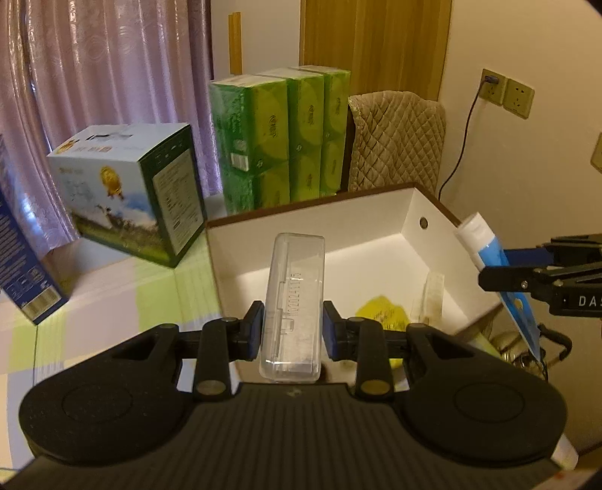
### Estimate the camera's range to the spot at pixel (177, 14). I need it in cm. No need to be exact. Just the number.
83

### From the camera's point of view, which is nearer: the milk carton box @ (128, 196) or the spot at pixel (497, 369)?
spot at pixel (497, 369)

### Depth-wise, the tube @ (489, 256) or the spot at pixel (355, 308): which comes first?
tube @ (489, 256)

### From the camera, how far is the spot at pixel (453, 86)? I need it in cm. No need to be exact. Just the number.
66

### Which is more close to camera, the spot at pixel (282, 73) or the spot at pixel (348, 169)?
spot at pixel (282, 73)

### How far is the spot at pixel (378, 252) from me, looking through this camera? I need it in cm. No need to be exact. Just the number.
48

